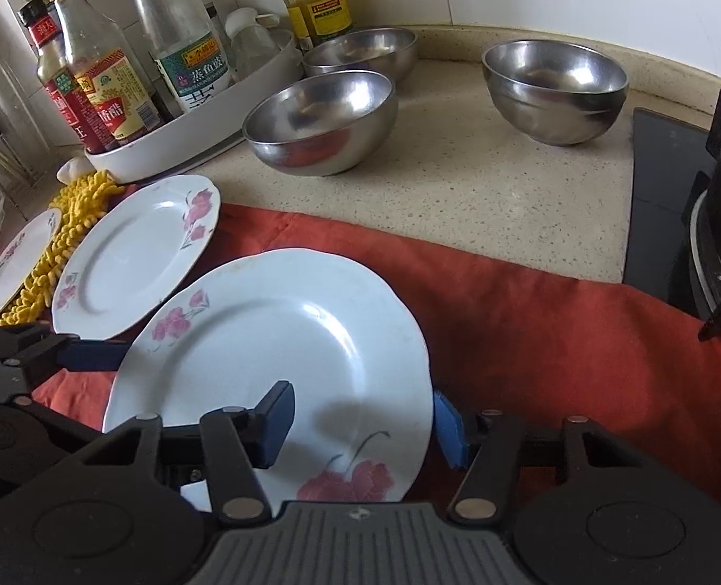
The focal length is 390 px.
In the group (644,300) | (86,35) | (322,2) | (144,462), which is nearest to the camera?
(144,462)

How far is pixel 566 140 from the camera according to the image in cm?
23.9

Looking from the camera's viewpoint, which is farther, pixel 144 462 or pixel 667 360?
pixel 667 360

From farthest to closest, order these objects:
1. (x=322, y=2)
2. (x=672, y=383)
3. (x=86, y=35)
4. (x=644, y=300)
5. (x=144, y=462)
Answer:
(x=322, y=2), (x=86, y=35), (x=644, y=300), (x=672, y=383), (x=144, y=462)

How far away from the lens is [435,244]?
0.218 metres

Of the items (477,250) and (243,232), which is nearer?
(477,250)

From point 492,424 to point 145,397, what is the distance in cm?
18.0

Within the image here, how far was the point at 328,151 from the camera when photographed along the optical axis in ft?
0.801

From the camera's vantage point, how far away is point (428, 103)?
0.333 m

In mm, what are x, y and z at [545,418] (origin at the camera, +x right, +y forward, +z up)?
(74, 141, -50)

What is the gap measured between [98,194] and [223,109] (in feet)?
0.519

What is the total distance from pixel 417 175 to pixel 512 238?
0.288 feet

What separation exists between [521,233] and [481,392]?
10.2 cm

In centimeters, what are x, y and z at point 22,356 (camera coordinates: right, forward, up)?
(-16.3, 13.8, -3.0)

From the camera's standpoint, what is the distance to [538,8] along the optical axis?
0.297 meters

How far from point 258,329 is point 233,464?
0.137m

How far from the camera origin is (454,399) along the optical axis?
16.2 centimetres

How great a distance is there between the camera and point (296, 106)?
0.300m

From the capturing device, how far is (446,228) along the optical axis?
0.758 feet

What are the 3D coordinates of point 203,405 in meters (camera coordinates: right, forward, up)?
(-0.079, 0.184, -0.056)

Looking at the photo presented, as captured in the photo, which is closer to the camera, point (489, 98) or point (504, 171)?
point (504, 171)

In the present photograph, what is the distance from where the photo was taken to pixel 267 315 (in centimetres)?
20.8

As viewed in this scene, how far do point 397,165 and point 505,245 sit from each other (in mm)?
110
